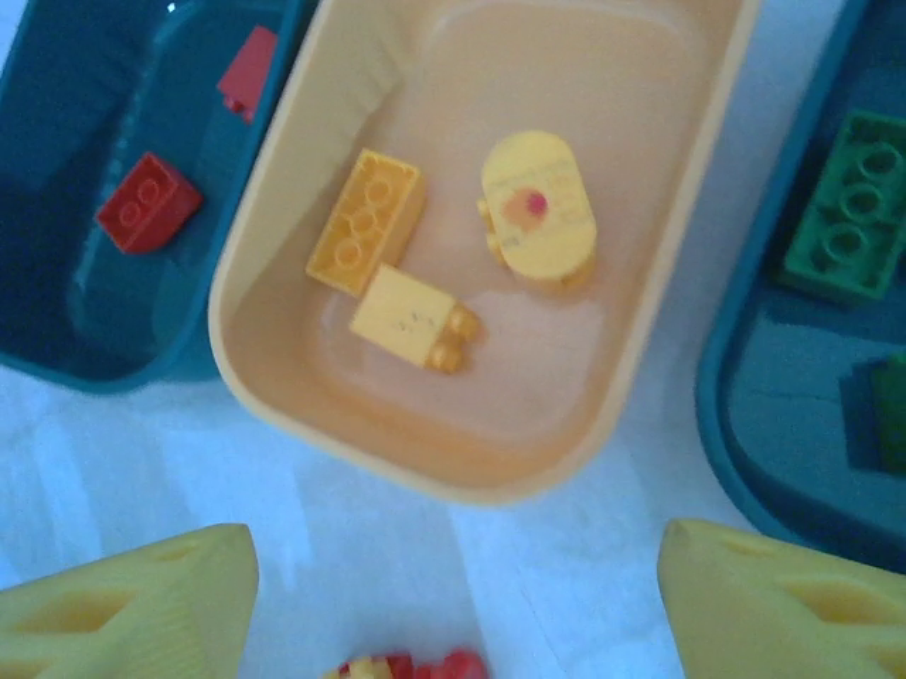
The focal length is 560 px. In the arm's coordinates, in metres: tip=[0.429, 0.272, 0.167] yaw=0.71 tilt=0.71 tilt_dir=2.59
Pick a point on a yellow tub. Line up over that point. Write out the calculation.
Yellow tub: pixel (496, 488)
Where the gripper would land: (526, 507)
Error right in the image ≈ -0.010 m
Error up in the image ≈ 0.006 m
Image right, in the arm's axes = (cos(yaw), sin(yaw)) = (cos(0.71), sin(0.71)) = (0.758, 0.652)
Image up, in the arm's axes = (-sin(yaw), cos(yaw)) = (-0.652, 0.758)
Move = error right × image right + error up × image up = -0.010 × (0.758, 0.652) + 0.006 × (-0.652, 0.758) = (-0.011, -0.002) m
New position = tip + move = (0.429, 0.272) + (-0.011, -0.002) = (0.418, 0.270) m
Length of the move = √((-0.011)² + (-0.002)²) = 0.011 m
Lined up to begin with (within 0.02 m)? 0.011 < 0.02, so yes
